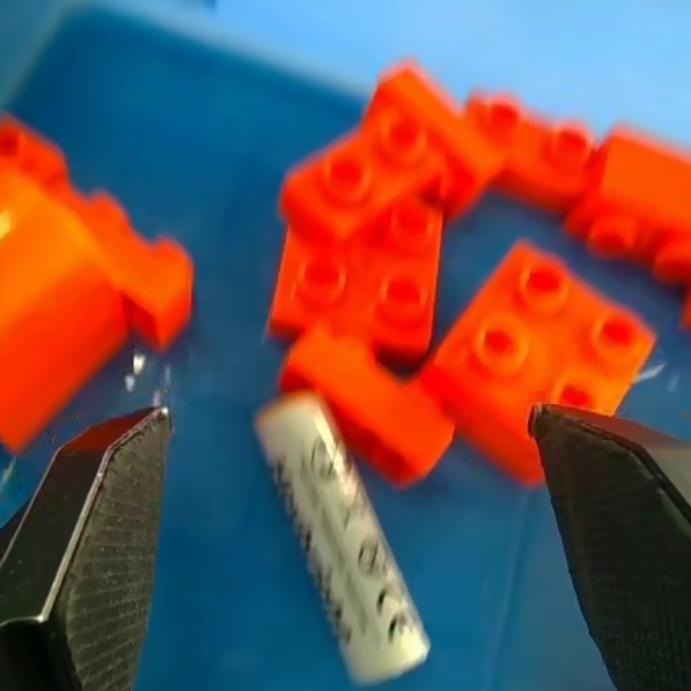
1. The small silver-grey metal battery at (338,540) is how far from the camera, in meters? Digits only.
0.108
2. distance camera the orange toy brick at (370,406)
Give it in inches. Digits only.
4.6
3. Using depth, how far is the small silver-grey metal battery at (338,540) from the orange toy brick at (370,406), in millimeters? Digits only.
25
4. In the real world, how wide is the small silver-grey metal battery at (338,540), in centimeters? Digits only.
1.4
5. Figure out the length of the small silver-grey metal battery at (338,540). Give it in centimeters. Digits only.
5.0
